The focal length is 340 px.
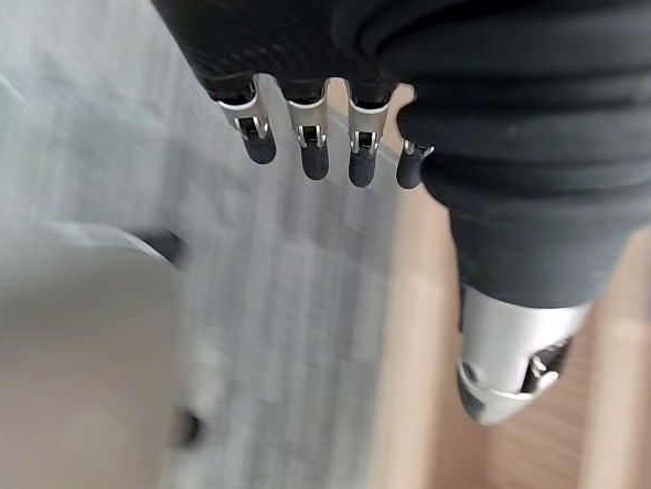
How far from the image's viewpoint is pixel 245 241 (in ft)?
2.137

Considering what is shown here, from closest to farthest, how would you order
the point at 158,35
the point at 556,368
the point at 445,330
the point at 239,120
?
the point at 556,368, the point at 239,120, the point at 158,35, the point at 445,330

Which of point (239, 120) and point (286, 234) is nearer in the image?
point (239, 120)

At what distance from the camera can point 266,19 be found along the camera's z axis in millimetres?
65

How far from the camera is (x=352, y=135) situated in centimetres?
15.9

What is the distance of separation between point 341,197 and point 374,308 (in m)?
0.266

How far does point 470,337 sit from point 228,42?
0.080 metres

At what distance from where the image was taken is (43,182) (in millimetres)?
521

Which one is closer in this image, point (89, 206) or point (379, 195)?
point (89, 206)

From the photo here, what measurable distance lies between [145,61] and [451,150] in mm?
679

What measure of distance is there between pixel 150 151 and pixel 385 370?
0.641 metres

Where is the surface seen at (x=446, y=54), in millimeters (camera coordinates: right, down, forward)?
(17, -26, 48)

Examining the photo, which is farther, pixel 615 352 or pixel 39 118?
pixel 39 118

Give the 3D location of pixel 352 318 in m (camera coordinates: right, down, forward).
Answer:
(0.061, 0.165, 0.760)

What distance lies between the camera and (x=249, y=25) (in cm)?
6.8

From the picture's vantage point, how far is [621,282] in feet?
1.344

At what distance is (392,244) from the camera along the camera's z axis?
0.817 m

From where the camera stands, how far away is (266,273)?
2.192 feet

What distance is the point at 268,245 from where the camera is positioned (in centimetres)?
67.3

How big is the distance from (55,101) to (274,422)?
0.644 metres

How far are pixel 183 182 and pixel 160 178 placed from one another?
0.116ft

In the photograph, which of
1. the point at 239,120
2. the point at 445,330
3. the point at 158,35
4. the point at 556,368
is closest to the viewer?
the point at 556,368

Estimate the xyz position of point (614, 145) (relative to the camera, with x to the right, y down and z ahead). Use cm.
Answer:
(3.6, -1.2, 4.3)
